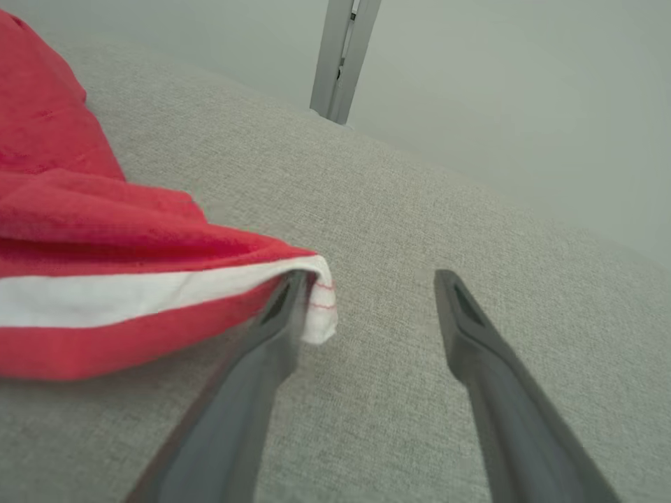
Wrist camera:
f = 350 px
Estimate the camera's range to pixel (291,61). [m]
0.60 m
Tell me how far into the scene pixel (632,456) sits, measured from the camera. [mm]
163 mm
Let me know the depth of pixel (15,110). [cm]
15 cm
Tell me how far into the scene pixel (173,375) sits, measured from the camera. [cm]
14 cm
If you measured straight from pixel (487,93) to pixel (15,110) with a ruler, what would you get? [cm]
58 cm
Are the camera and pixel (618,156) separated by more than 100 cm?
no
